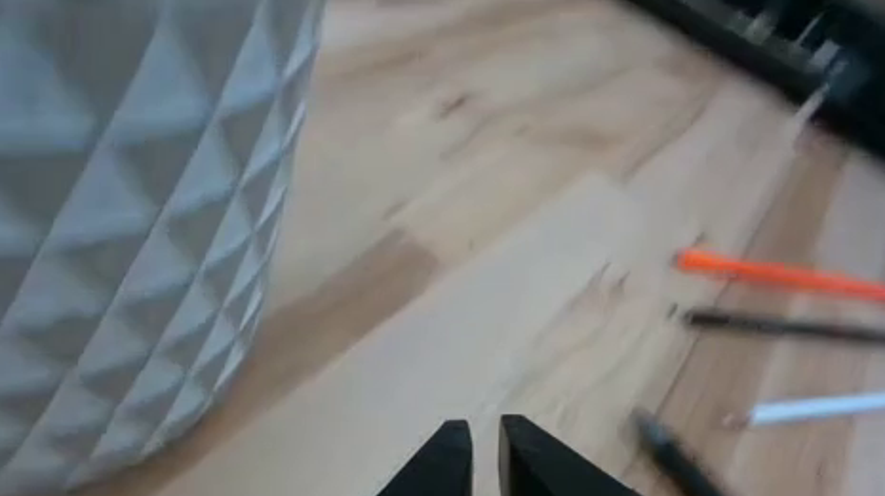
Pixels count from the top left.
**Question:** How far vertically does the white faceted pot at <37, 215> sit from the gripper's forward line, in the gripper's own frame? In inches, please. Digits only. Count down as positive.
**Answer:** -1.6

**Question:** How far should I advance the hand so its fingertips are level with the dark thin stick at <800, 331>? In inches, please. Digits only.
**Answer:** 7.7

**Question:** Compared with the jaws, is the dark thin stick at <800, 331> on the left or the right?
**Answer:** right

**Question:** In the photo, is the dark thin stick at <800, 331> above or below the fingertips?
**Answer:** above

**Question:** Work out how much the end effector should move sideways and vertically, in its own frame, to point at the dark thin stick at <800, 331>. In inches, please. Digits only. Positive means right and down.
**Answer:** [7.0, 1.9]

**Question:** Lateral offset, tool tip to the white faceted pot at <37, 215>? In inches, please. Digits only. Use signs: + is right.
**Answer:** -2.6

